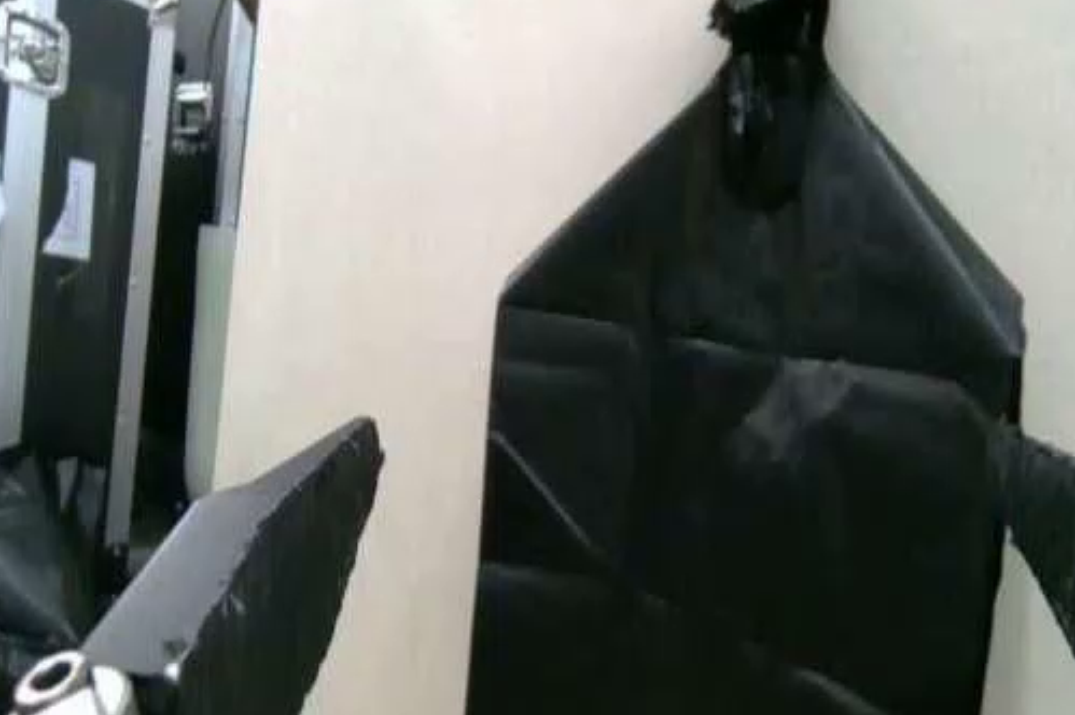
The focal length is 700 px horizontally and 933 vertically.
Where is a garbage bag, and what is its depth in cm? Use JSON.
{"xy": [763, 347], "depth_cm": 38.5}
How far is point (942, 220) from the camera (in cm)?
32.1
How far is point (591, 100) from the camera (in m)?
0.480
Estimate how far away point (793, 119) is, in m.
0.370
